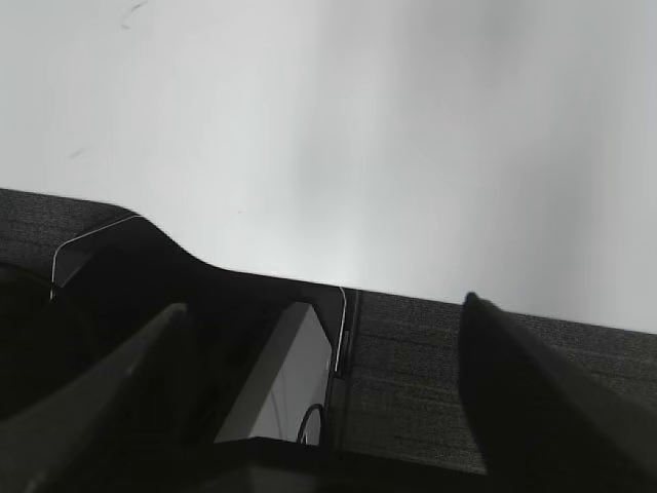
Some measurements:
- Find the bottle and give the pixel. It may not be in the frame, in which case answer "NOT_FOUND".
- NOT_FOUND
